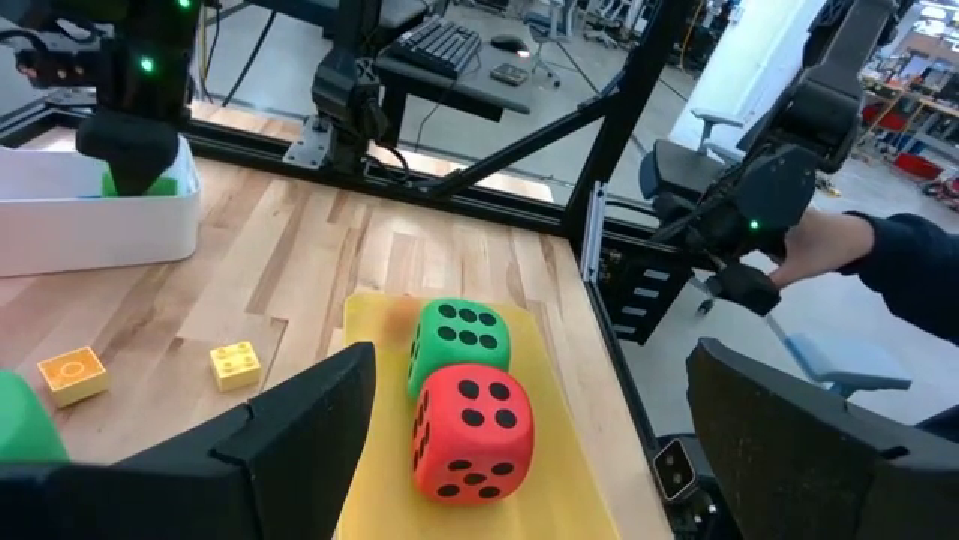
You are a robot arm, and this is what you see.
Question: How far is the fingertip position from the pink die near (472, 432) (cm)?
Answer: 25 cm

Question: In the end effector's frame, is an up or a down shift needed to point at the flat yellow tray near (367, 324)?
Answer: down

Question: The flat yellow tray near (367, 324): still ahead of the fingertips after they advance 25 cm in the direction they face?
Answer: yes

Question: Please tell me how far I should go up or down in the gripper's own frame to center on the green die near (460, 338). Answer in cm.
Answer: 14 cm down

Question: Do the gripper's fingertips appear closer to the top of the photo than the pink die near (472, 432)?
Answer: yes

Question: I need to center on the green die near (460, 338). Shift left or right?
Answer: left

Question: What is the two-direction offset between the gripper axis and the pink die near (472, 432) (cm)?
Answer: 2 cm left and 17 cm down

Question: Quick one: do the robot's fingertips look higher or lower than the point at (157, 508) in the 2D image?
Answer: higher

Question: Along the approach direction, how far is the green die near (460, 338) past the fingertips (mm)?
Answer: 274 mm

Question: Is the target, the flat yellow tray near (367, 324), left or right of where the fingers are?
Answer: left

